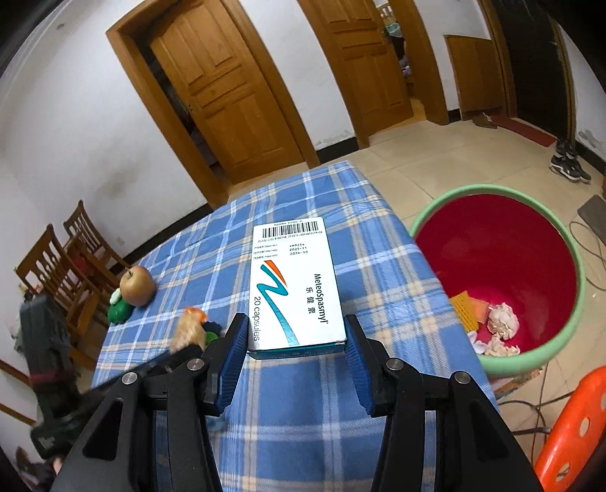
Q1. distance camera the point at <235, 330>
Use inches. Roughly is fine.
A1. Maybe 4 inches.

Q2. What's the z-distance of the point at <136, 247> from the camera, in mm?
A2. I'd estimate 2002 millimetres.

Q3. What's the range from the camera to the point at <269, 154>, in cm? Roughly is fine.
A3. Its depth is about 192 centimetres.

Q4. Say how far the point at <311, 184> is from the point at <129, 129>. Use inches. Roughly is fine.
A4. Approximately 72 inches.

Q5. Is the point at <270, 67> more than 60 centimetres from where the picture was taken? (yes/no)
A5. yes

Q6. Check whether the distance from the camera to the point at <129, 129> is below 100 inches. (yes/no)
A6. yes

